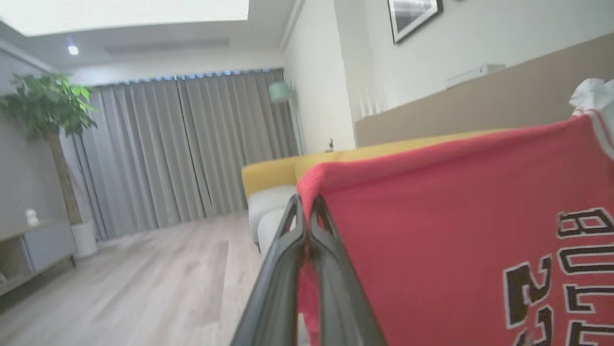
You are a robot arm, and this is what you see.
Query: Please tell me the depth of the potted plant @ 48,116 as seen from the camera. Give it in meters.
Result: 2.241 m
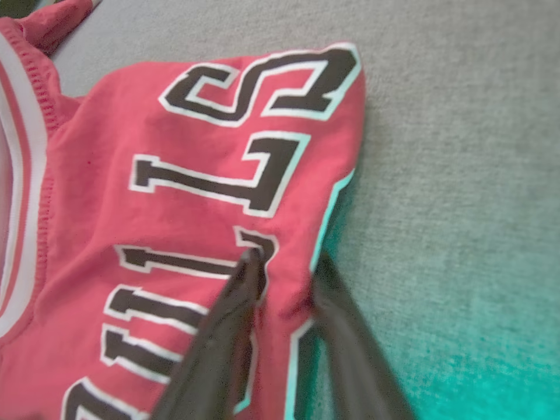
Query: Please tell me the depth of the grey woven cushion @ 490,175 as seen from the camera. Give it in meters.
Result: 0.078 m
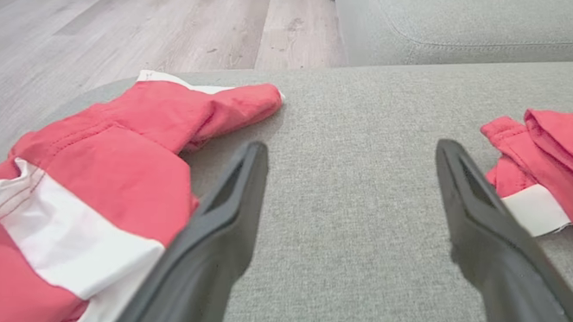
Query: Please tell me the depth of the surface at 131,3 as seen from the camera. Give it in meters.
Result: 1.848 m
